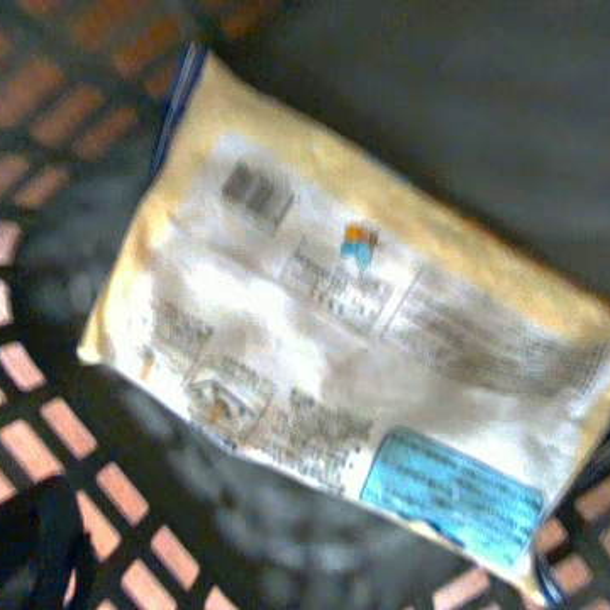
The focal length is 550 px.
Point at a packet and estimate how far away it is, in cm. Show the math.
Pixel: (390, 361)
Opposite edges: (285, 473), (433, 198)
Span in the image = sqrt((433 - 285)**2 + (473 - 198)**2) = 312 px
Actual span ~ 12.1 cm
Distance = focal length * actual span / span in the image = 550 * 12.1 / 312 = 21.3 cm
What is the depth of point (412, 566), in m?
0.244
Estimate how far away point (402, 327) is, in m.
0.215
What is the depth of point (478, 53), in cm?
22.0
